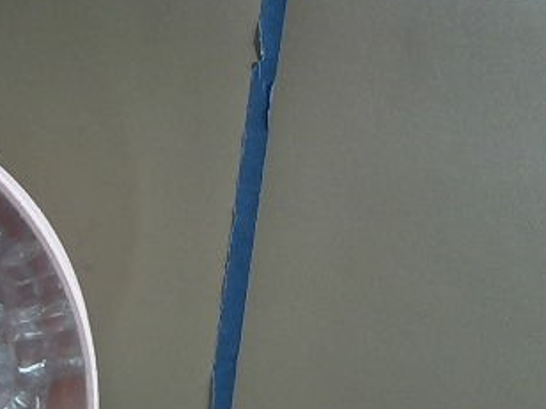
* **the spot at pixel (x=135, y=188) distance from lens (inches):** 13
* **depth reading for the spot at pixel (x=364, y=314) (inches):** 14
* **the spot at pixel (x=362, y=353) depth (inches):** 14
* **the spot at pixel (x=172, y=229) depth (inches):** 14
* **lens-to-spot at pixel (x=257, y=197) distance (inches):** 14
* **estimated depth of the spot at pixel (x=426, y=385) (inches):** 14
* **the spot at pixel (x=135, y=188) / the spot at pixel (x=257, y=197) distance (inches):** 2
